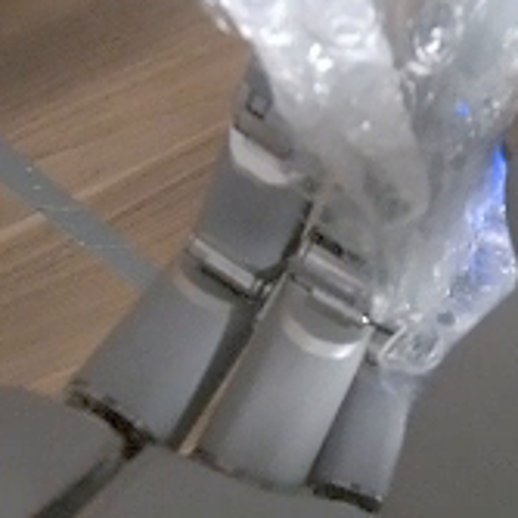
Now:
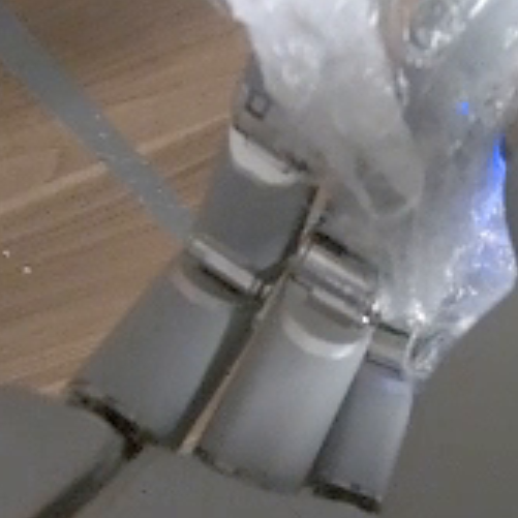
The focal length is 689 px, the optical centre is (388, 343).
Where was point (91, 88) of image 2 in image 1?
[20, 142]
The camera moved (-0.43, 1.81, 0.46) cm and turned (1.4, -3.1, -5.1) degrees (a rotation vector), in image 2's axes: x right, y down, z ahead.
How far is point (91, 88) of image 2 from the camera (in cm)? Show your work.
Match in image 1: (20, 142)
Lens distortion: small, but non-square pixels can throw off triangulation
Depth ~ 30.7 cm
